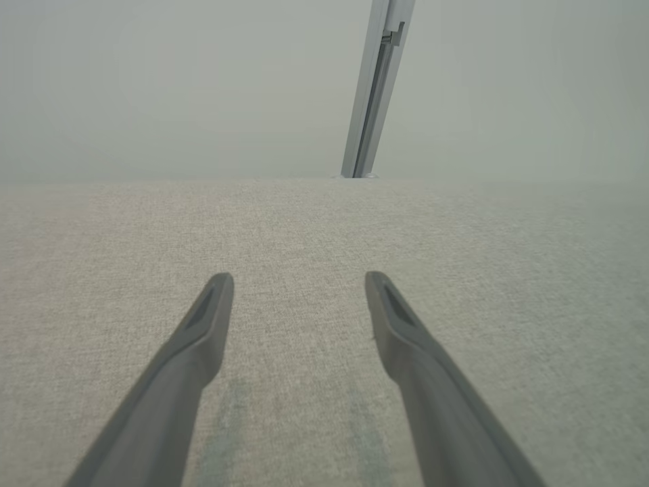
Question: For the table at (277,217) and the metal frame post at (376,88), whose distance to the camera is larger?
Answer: metal frame post

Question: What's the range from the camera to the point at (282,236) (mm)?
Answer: 223

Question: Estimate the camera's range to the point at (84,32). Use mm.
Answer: 382

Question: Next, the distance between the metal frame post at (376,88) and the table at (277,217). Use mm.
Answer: 429

